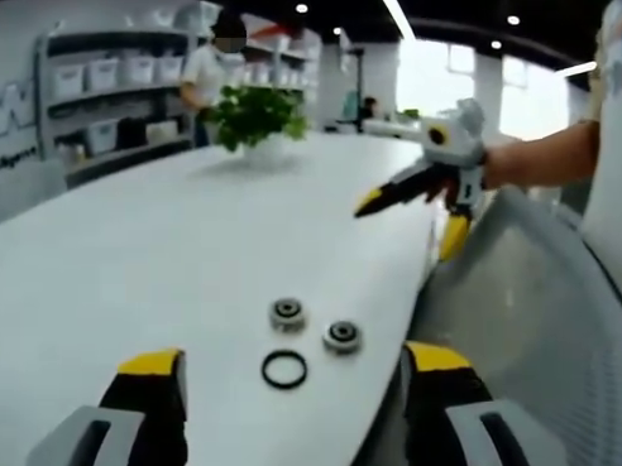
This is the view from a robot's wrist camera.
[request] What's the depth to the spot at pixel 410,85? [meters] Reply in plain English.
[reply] Estimated at 4.09 m.
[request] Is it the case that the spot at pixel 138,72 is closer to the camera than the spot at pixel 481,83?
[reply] Yes.
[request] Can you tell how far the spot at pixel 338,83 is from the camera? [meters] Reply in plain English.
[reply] Its depth is about 4.30 m.
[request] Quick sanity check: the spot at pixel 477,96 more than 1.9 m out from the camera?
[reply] Yes.
